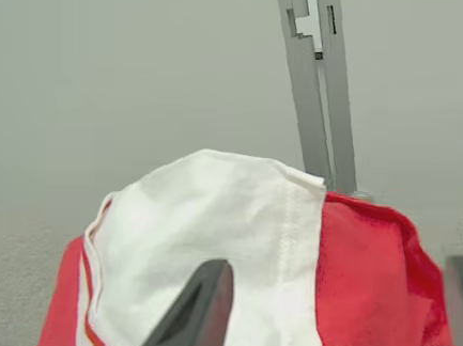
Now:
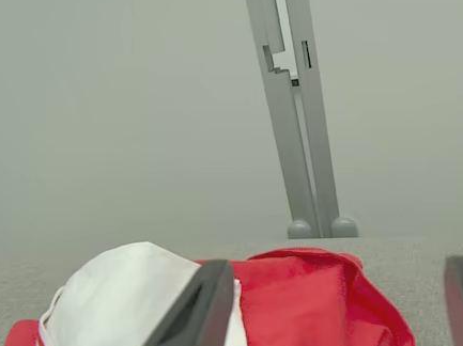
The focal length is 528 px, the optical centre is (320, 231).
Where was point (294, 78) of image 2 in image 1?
[317, 50]
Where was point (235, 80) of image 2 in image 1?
[257, 45]
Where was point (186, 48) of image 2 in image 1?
[207, 10]
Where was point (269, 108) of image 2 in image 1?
[290, 70]
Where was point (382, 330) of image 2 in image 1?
[429, 302]
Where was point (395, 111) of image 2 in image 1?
[420, 83]
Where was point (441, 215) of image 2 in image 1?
[460, 192]
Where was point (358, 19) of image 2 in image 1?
out of view
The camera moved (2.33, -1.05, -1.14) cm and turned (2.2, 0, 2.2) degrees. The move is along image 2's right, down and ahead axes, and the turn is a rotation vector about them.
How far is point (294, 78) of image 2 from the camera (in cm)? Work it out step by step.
Same point in image 1: (317, 50)
Lens distortion: small
With the camera's turn undone = (317, 50) rotated by (-2.2, 0, -2.2) degrees = (311, 73)
Shift in x = 311 - 294 = 17 px
Pixels from centre = 311 - 320 = -9 px
Depth = (focal length · move right - pixels from centre · move ahead) / shift = (528 · 2.33 - (-9) · (-1.14)) / 17 = (1230.24 - 10.26) / 17 = 1219.98 / 17 = 71.8 cm
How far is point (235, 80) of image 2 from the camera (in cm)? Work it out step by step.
Same point in image 1: (257, 45)
Lens distortion: small
With the camera's turn undone = (257, 45) rotated by (-2.2, 0, -2.2) degrees = (251, 70)
Shift in x = 251 - 235 = 16 px
Pixels from centre = 251 - 320 = -69 px
Depth = (focal length · move right - pixels from centre · move ahead) / shift = (528 · 2.33 - (-69) · (-1.14)) / 16 = (1230.24 - 78.66) / 16 = 1151.58 / 16 = 72.0 cm
